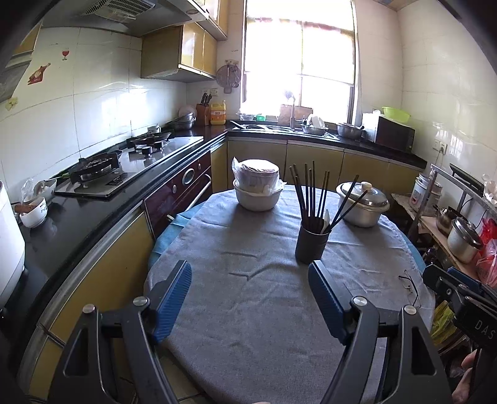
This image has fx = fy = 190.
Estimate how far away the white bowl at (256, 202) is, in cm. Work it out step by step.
True span ≈ 14.8 cm
Edges: (236, 193), (277, 202)
Span in the image = √((277 − 236)² + (202 − 193)²) = 42 px
Depth = focal length × true span ÷ span in the image = 190 × 14.8 ÷ 42 = 67.0 cm
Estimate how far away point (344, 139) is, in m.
1.34
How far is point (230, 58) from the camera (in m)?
1.37
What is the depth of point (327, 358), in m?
0.26
